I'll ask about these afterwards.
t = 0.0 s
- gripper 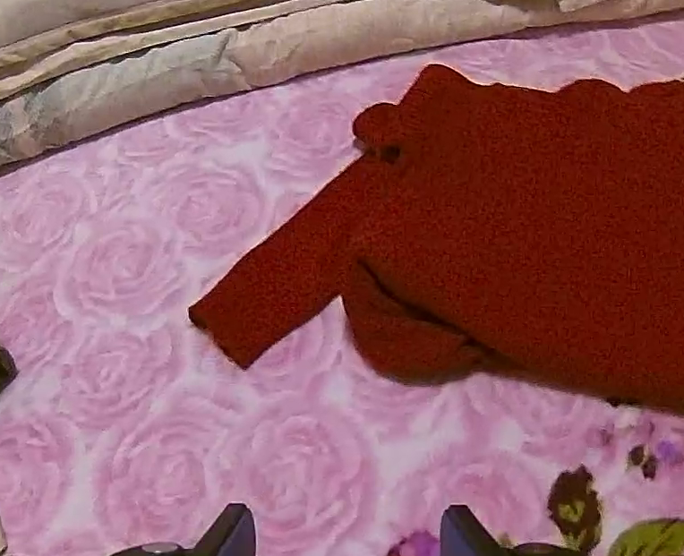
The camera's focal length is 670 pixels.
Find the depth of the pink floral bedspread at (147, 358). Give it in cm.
60.4 cm

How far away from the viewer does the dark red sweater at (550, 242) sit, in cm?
59.2 cm

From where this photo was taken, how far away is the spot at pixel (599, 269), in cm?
57.1 cm

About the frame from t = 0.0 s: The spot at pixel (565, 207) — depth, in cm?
62.0 cm

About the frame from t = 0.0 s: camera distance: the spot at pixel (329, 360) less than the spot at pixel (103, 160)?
Yes

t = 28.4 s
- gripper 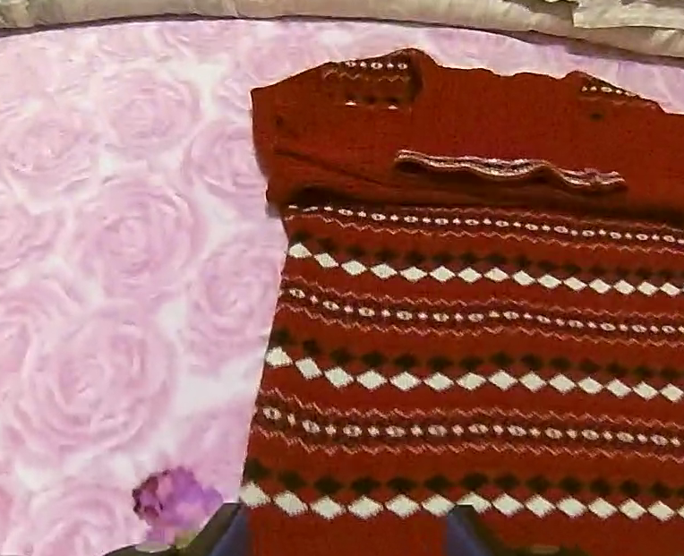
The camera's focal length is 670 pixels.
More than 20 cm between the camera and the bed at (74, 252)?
Yes

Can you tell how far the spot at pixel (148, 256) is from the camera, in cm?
58.9 cm

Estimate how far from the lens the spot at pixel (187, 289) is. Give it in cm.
56.7 cm

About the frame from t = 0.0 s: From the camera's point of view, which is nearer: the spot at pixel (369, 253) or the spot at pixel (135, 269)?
The spot at pixel (369, 253)

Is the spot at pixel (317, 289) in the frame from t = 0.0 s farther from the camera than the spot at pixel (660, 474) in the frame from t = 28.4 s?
Yes

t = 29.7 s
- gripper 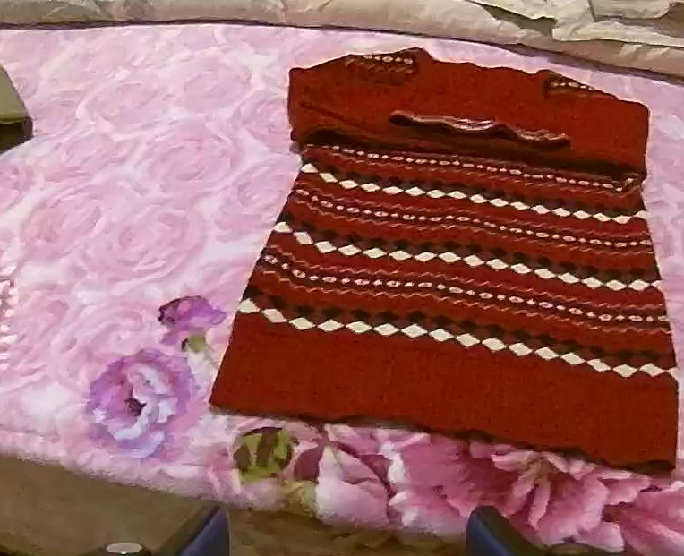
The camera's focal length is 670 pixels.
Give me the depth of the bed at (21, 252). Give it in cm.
70.2 cm

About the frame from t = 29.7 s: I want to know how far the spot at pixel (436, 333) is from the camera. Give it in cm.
62.1 cm

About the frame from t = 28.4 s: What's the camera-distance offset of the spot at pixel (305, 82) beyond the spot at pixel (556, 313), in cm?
16.3 cm

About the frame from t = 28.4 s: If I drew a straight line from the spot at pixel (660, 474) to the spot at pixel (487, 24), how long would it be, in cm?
57.6 cm

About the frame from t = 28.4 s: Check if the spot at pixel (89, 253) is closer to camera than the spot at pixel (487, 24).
Yes

